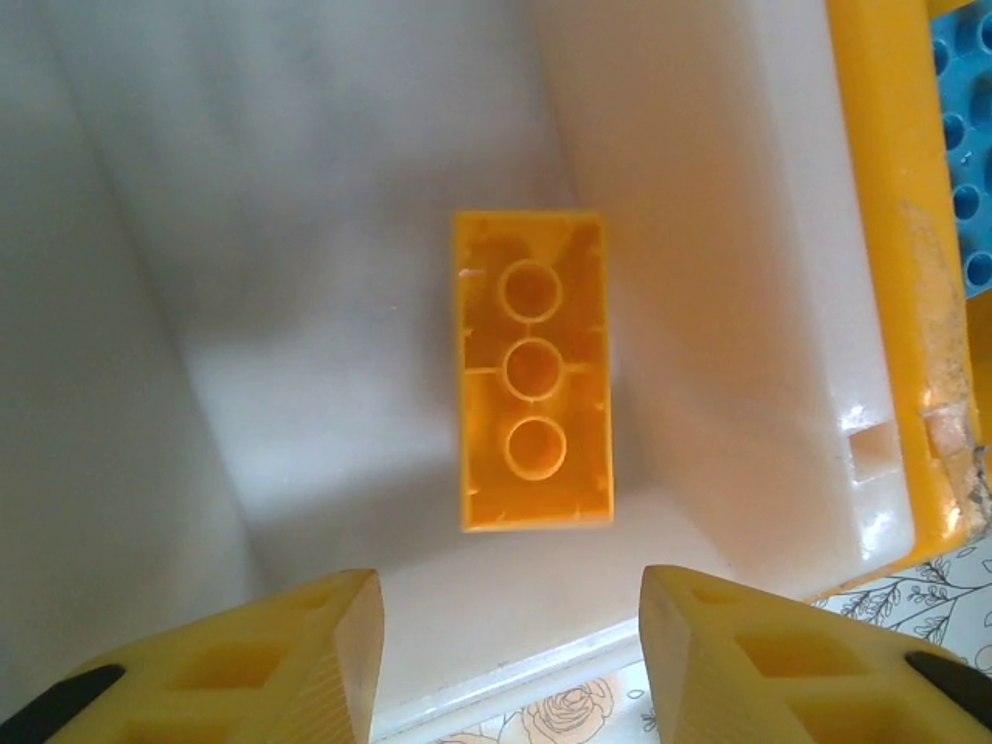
To reach the white container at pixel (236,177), the hand has to go left.
The three-part move needed to put the fingertips on the blue lego is 100 mm right, 82 mm up and 83 mm forward.
To line up on the white container, the camera view shows the gripper should go up.
